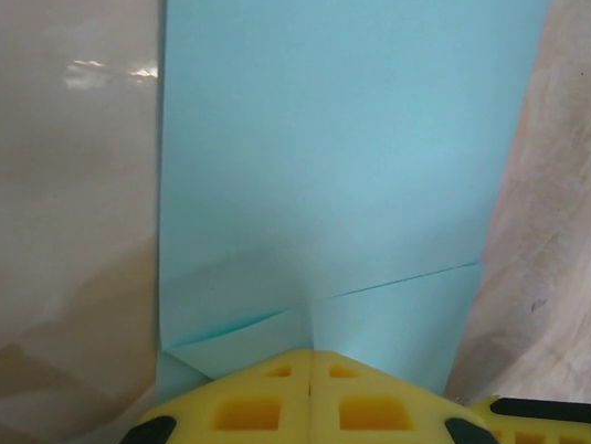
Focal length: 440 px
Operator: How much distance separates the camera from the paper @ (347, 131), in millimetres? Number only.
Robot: 80
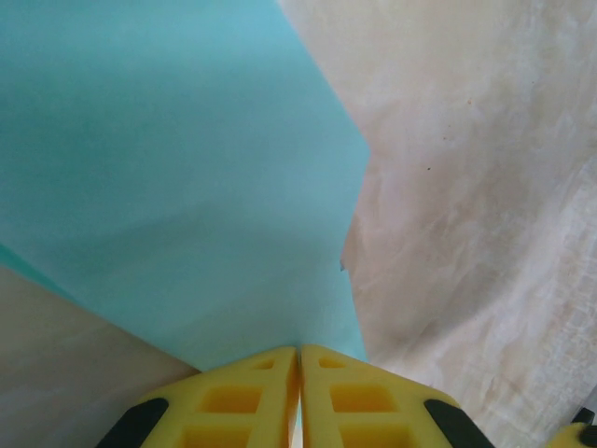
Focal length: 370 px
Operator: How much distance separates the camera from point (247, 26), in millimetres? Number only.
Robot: 64
